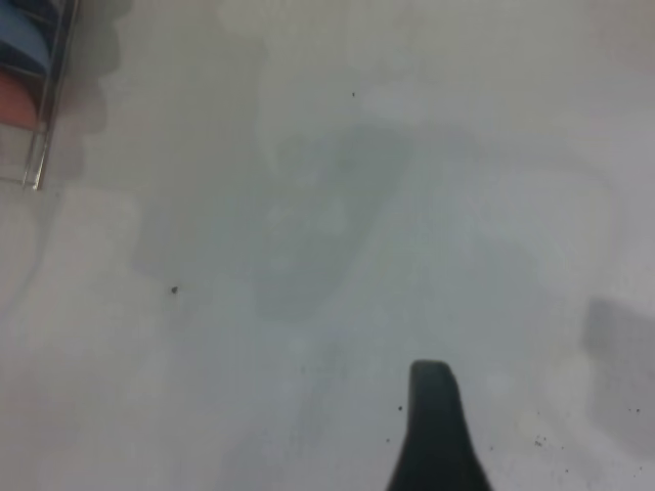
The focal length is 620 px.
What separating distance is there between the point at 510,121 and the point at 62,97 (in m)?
0.298

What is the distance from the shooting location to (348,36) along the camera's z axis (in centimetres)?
32.8

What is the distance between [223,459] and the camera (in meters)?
0.350

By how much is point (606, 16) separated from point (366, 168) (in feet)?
0.408

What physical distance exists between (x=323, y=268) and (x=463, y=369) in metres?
0.088

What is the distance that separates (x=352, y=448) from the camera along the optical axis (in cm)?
31.3

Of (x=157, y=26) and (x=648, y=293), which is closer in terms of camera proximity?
(x=648, y=293)

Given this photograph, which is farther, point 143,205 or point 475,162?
point 143,205

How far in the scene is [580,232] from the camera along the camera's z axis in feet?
0.877

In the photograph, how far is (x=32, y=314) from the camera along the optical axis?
0.427 meters

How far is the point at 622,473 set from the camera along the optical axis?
254 millimetres

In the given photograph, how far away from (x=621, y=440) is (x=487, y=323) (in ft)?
0.230

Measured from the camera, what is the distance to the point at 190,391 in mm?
363

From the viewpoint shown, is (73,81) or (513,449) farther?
(73,81)

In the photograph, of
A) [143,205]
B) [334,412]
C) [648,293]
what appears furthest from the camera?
[143,205]

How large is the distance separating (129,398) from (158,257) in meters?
0.089

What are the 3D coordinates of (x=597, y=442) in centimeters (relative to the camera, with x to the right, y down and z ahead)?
(11.4, 7.9, 25.9)

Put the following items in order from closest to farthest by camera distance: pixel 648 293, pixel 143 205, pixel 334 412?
pixel 648 293
pixel 334 412
pixel 143 205

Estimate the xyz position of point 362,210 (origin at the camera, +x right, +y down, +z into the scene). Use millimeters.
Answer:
(21, -21, 318)

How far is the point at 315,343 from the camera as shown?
12.84 inches

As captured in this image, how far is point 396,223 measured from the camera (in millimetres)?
308

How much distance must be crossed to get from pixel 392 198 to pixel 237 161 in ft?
0.327

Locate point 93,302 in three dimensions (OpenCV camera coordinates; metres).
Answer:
(-0.147, 0.033, 0.405)
